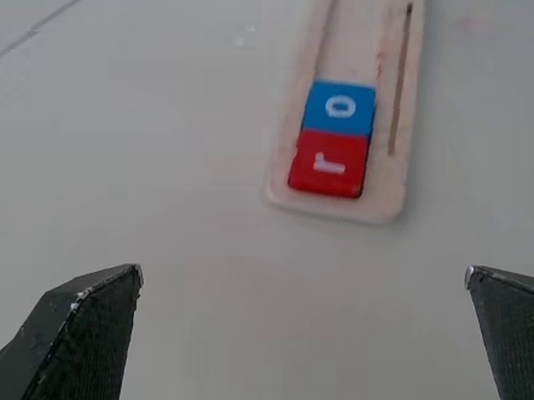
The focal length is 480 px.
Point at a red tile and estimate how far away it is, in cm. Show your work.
Position in the image: (330, 160)
Opposite edges: (295, 159), (364, 168)
Span in the image = sqrt((364 - 295)^2 + (168 - 159)^2) = 70 px
True span ≈ 3.1 cm
Depth = focal length * true span / span in the image = 480 * 3.1 / 70 = 21.3 cm
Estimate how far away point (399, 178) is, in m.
0.211
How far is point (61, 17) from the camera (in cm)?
27.8
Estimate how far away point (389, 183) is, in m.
0.210
